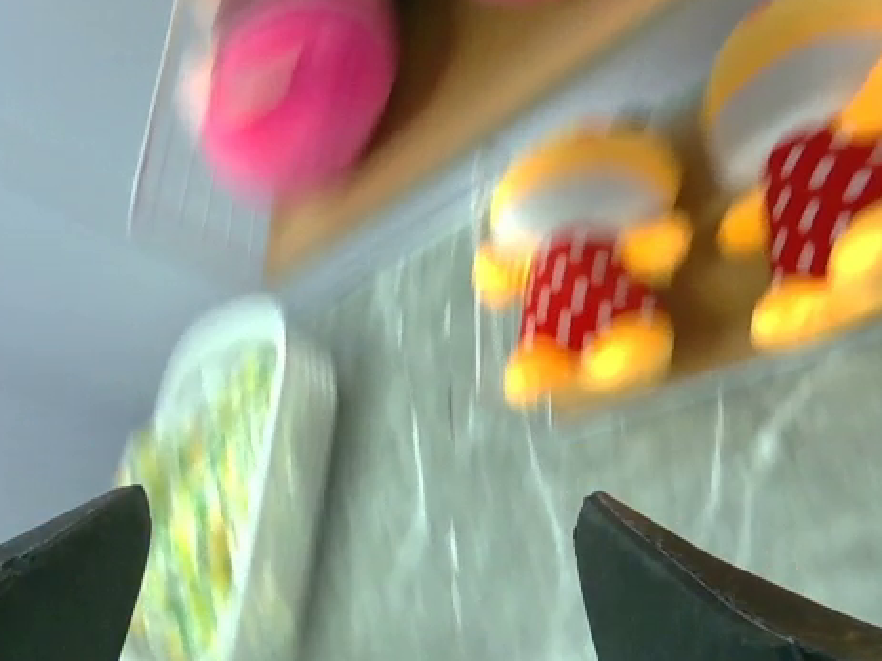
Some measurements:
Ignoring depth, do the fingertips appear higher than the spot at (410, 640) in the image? yes
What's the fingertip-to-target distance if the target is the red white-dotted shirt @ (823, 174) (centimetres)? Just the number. 31.6
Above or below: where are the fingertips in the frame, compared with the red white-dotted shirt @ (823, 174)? below
